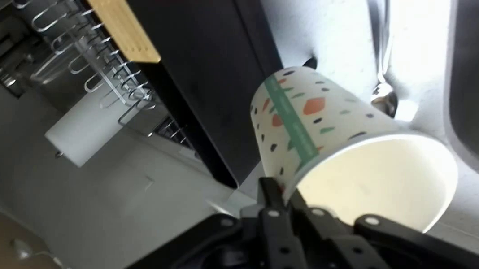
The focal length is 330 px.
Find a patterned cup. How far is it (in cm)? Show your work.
Position in the image: (365, 167)
Edge pixels: (250, 107), (440, 215)
Span in pixels = √((440 − 250)² + (215 − 107)²) = 219 px
Actual span ≈ 12.2 cm
Depth = focal length × actual span ÷ span in pixels = 330 × 12.2 ÷ 219 = 18.4 cm
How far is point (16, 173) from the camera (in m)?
1.215
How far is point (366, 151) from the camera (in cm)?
19.4
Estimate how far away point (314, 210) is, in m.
0.131
